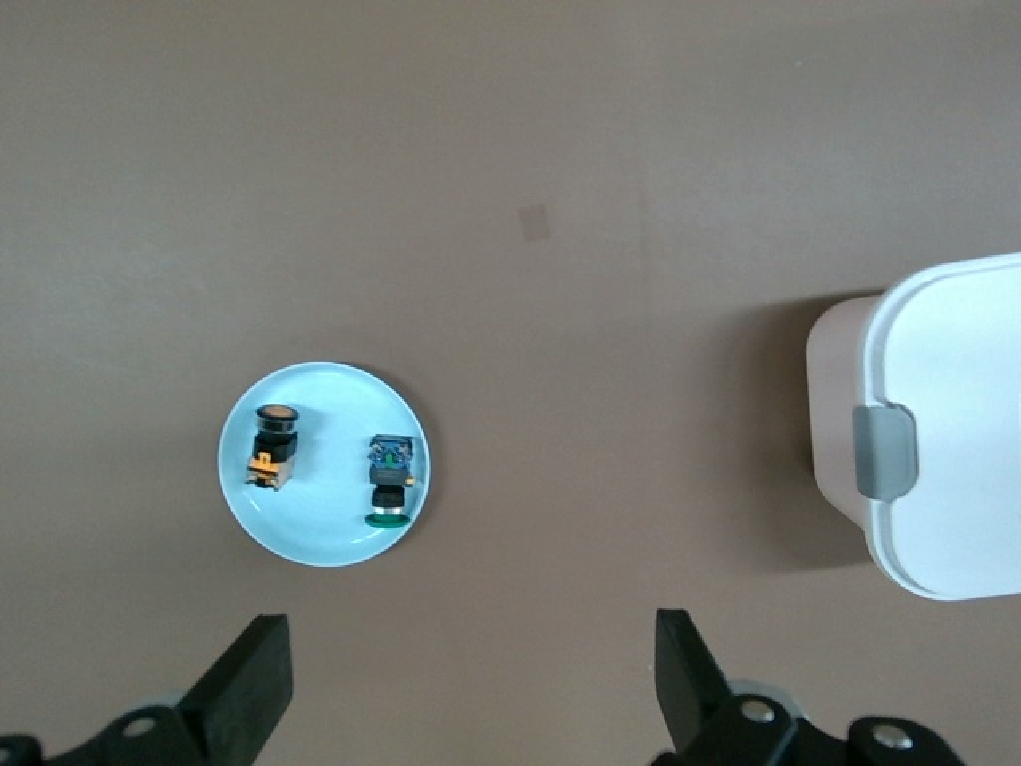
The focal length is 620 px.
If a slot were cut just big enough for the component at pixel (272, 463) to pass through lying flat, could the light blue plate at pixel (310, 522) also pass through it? No.
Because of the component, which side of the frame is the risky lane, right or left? Left.
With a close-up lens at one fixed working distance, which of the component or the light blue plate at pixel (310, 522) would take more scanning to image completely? The light blue plate.
